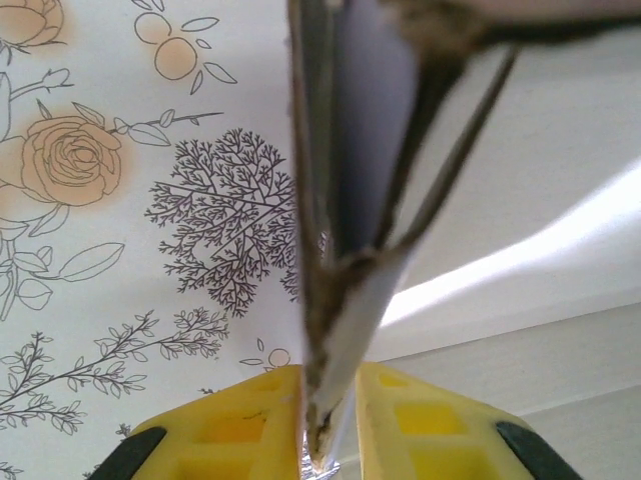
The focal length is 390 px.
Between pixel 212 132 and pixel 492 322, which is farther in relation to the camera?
pixel 492 322

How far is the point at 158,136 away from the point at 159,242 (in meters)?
0.03

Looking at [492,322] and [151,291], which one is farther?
[492,322]

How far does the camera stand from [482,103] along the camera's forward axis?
0.414ft

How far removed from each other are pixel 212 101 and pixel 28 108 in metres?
0.05

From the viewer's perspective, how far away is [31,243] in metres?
0.12

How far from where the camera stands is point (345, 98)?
117mm

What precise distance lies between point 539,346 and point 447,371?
0.129 ft

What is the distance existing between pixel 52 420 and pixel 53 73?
0.11m

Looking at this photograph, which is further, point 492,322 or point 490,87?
point 492,322

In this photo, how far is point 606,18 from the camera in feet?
0.45

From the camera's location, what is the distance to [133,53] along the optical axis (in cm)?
11.3

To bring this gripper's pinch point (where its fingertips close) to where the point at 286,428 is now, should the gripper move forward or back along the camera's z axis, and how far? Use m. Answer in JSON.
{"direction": "back", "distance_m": 0.029}

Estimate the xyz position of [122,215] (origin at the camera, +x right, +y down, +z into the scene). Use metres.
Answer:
(-0.062, -0.008, 0.119)

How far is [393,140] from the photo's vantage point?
12.2cm

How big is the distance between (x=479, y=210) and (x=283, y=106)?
0.07 meters

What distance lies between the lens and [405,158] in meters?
0.12

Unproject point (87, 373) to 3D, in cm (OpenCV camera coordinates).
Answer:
(-7.6, 4.3, 12.4)

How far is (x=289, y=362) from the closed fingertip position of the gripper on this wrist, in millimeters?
48

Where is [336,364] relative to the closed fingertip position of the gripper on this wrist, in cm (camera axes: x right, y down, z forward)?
(0.2, 0.9, 4.2)

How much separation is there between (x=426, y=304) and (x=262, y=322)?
0.06 meters

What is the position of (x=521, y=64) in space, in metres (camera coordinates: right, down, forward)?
(0.065, -0.058, 0.127)

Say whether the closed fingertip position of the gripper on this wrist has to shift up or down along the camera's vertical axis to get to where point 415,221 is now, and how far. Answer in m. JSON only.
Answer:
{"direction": "up", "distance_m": 0.041}

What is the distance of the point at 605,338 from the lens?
16.1 centimetres

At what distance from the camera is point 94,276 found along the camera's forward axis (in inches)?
4.72
